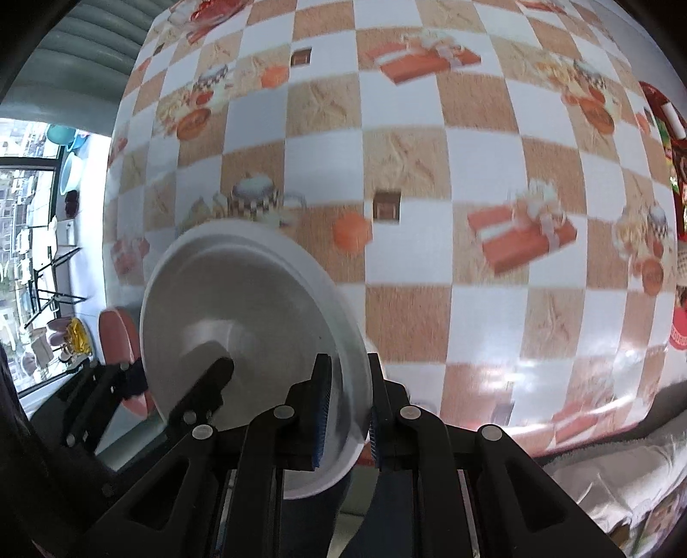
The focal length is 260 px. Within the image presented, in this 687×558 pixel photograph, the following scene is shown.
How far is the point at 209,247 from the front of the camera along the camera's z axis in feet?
0.334

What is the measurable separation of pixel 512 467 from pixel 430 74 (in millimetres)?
250

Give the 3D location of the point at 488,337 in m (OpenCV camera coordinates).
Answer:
(0.109, 0.034, 0.178)

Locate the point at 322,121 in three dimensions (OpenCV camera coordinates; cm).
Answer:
(-1.8, -13.6, 17.8)

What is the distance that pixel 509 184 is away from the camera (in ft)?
0.516

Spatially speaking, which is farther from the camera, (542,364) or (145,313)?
(542,364)

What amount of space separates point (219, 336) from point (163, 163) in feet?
0.763

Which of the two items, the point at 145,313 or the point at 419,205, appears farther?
the point at 419,205

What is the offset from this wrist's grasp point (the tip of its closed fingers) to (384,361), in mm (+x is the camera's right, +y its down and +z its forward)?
(29, 17, 69)

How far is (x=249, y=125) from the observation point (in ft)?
0.626

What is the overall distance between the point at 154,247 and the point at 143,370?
0.597ft

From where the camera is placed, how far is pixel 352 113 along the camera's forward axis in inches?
6.80

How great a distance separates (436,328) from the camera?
18.6 centimetres

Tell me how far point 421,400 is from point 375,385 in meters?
0.137

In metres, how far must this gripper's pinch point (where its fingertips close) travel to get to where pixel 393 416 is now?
0.063

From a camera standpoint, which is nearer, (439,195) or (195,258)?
(195,258)

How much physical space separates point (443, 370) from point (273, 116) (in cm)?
25.4

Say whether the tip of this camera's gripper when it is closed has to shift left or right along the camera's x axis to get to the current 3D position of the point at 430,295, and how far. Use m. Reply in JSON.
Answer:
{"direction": "right", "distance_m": 0.060}

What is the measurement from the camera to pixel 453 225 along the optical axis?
17.2 centimetres

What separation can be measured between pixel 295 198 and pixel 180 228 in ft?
0.426

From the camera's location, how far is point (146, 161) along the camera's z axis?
0.221 metres

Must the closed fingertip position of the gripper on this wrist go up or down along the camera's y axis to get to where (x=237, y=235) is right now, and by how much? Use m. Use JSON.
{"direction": "up", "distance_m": 0.058}

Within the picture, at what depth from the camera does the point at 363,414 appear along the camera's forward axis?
0.274 ft

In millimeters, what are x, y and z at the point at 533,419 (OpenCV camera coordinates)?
(173, 117, 177)

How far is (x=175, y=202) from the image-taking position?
0.218 m
